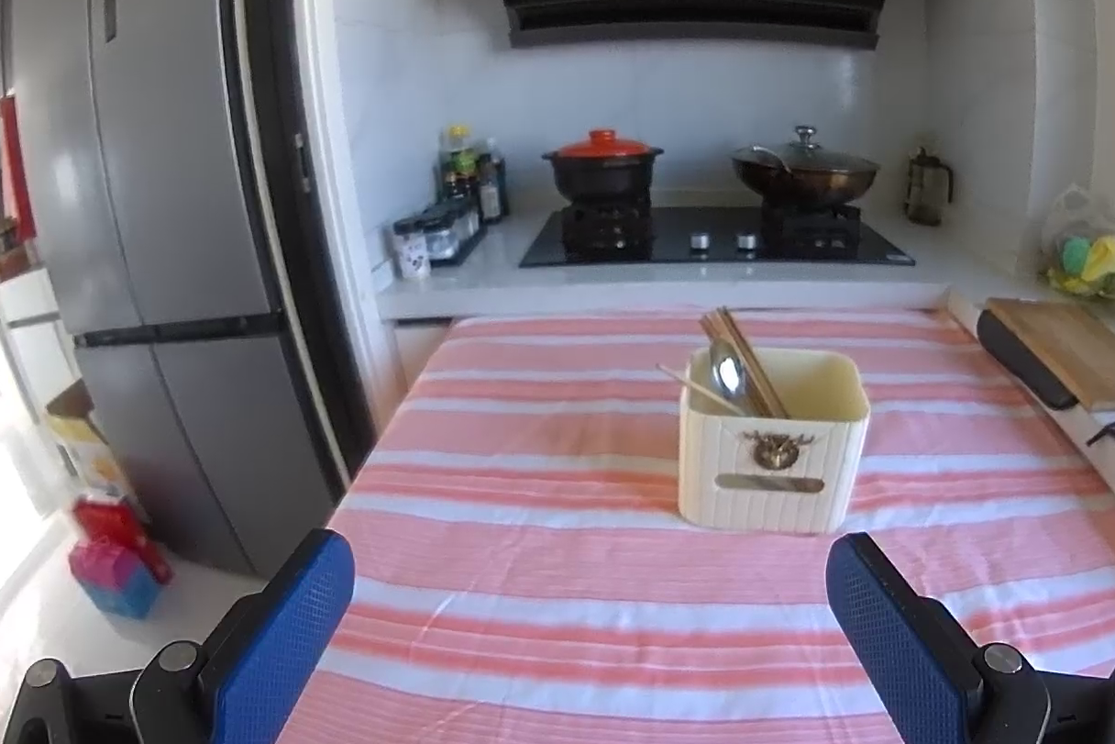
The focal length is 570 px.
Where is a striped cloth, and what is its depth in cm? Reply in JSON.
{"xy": [557, 680], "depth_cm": 37.2}
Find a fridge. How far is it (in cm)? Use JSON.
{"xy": [196, 423], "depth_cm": 108.7}
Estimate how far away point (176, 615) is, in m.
1.208
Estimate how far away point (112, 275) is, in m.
0.926
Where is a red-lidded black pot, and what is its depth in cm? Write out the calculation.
Pixel: (603, 166)
Edge pixels: (552, 165), (652, 165)
Size in pixels = 652 - 552 = 100 px
True size ~ 20.0 cm
Distance = focal length * true size / size in pixels = 570 * 20.0 / 100 = 114.0 cm
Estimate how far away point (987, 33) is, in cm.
82.1
